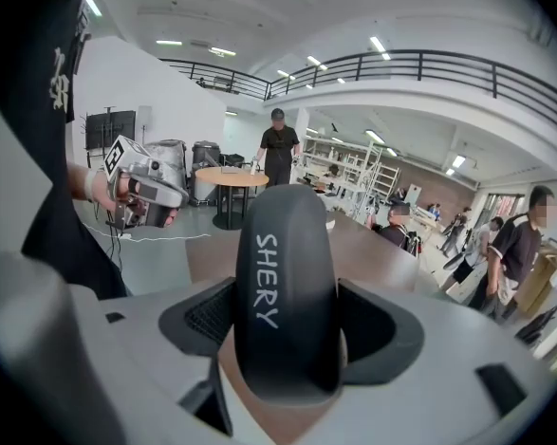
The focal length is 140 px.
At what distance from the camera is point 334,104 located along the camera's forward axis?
231.4 centimetres

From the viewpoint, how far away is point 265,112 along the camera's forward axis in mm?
4534

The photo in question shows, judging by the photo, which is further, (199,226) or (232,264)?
(199,226)

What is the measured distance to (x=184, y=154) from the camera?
2507 mm

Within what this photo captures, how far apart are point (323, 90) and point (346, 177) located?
6.870 feet

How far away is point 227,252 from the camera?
592 millimetres

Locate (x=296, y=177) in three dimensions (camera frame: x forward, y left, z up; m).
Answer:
(4.168, -0.540, 1.348)

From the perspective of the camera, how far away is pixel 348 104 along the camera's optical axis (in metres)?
2.065

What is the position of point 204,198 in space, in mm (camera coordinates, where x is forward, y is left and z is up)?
(2400, 1328, 411)

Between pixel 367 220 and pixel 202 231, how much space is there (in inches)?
81.58

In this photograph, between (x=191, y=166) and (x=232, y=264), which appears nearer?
(x=232, y=264)

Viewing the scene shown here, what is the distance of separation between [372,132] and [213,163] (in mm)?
4084

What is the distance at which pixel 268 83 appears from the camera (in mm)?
4120

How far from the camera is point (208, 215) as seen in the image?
2.254 meters

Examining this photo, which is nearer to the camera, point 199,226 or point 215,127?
point 199,226

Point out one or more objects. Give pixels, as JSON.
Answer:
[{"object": "glasses case", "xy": [286, 287]}]

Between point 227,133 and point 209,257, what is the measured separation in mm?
6786

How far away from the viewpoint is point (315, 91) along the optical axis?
2498mm
